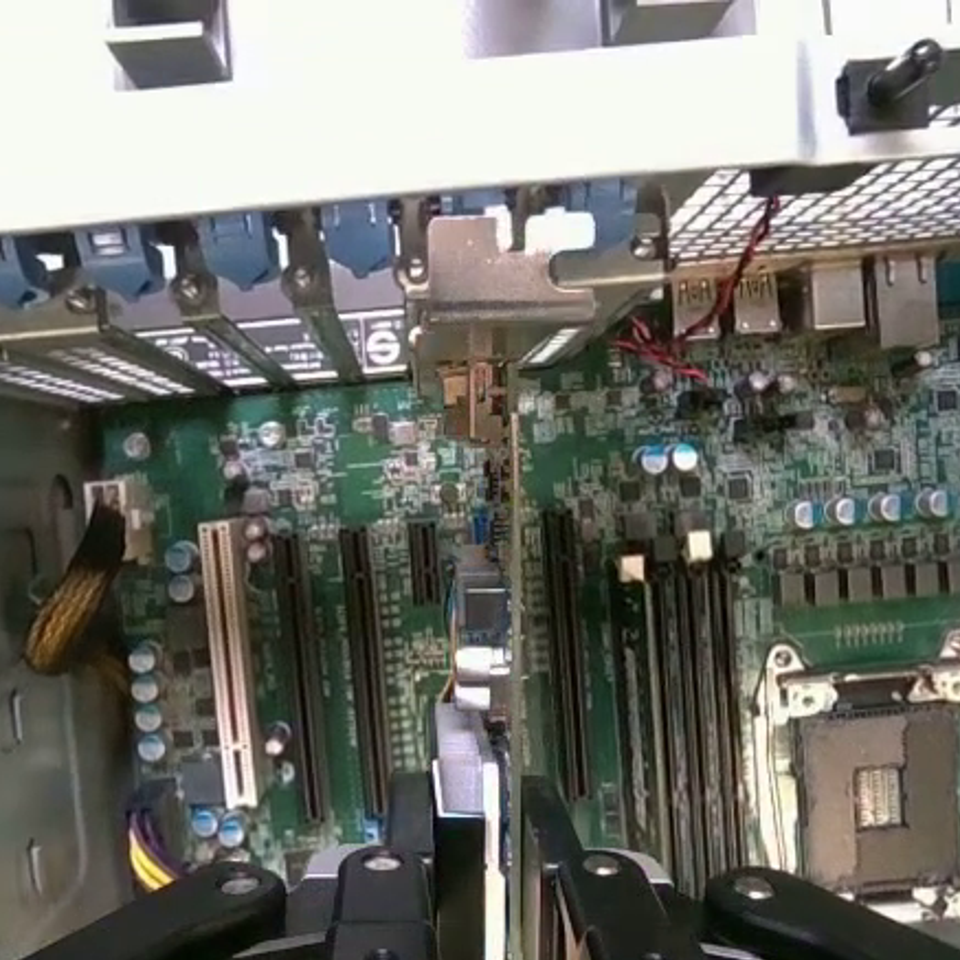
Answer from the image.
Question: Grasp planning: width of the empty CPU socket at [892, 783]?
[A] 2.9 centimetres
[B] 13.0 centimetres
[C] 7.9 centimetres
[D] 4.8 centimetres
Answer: D

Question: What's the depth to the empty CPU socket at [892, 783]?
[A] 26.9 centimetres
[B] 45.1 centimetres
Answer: A

